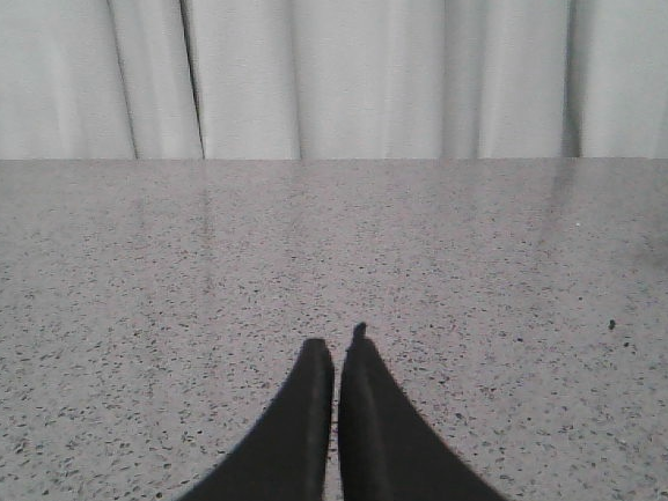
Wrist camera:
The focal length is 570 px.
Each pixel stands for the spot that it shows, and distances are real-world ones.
The distance from point (146, 381) to point (166, 147) is 38.5 cm.
Point (299, 13) lies at roughly 58.3 cm from the camera.
Between point (146, 381) and point (115, 138), the lens is nearest to point (146, 381).
The depth of point (234, 137) is 60.5 cm.
Point (399, 488) and point (115, 138) are 60.2 cm apart.
From the look of it, point (399, 488) is 6.8 cm from the camera.
